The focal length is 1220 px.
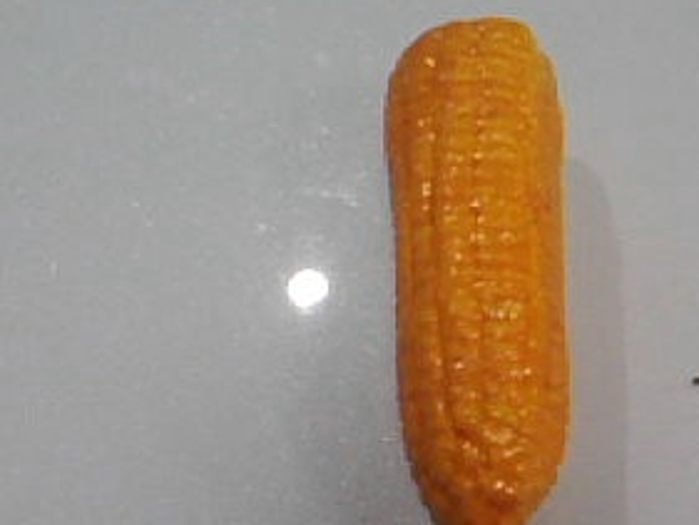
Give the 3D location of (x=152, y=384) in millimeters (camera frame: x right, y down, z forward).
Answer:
(-51, 32, 325)

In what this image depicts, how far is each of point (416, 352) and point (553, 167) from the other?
2.34 inches

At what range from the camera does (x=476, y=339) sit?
26.6 centimetres

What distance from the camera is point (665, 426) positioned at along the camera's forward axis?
0.948 feet

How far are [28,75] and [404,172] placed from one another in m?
0.150

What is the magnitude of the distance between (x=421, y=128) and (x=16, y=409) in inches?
5.13

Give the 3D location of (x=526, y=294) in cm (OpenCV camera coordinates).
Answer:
(3.9, 0.7, 27.1)

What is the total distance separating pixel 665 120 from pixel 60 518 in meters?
0.190

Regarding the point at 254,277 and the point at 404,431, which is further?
the point at 254,277

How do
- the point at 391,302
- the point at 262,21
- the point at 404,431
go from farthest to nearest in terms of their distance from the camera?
the point at 262,21 > the point at 391,302 > the point at 404,431

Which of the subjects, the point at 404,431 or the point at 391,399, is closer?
the point at 404,431

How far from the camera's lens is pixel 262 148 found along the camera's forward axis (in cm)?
35.7

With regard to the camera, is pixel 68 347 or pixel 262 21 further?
pixel 262 21

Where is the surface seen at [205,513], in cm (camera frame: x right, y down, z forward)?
(-3.5, 6.2, 30.3)

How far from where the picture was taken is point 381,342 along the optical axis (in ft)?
1.041

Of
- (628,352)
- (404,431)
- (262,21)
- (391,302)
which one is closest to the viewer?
(404,431)

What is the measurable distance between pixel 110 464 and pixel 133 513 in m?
0.016

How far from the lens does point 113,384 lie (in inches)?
12.89

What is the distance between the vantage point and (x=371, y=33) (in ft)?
1.216

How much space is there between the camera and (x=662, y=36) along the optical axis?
348 mm

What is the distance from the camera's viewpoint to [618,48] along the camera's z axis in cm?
34.9

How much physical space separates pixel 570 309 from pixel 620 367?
21 millimetres

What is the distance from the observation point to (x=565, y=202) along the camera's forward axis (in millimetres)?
327
